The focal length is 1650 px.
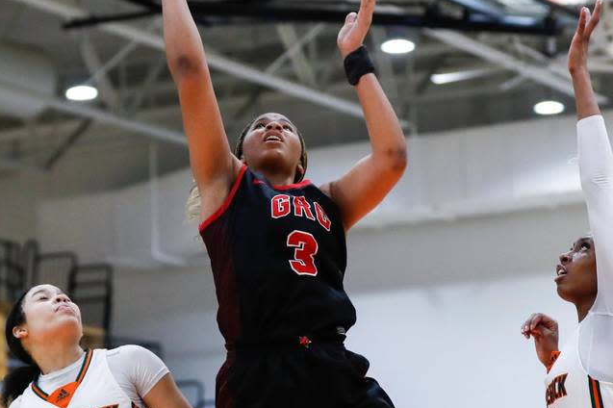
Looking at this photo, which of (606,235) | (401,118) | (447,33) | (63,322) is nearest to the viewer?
(606,235)

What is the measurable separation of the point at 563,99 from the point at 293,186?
1622cm

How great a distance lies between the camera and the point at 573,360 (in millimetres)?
4630

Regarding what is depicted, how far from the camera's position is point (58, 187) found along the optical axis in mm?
23944

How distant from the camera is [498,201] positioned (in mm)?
20127

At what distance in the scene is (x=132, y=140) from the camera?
2351 centimetres

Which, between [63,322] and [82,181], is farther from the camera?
[82,181]

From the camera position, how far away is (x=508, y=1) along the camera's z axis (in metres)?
13.4

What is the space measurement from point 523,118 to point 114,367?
1621 centimetres

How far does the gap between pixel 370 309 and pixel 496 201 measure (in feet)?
8.36

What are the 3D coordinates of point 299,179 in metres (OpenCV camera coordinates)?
(-0.02, -0.07, 5.01)

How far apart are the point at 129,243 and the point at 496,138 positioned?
5.42m

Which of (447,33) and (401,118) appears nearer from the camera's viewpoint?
(447,33)

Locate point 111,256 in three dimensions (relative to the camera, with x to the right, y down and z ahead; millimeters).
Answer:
(-2669, 716, 22570)

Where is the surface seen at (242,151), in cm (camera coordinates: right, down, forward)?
(-20, -16, 500)

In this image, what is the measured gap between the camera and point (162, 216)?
72.4 ft

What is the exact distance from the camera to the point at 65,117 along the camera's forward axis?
23613 millimetres

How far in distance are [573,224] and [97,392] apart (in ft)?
51.2

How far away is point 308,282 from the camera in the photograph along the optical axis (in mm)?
4555

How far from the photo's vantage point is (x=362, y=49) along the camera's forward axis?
480 cm

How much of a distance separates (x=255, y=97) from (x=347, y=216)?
1687cm

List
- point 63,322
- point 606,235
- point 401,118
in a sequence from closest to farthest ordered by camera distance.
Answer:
point 606,235, point 63,322, point 401,118

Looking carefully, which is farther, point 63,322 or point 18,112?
point 18,112
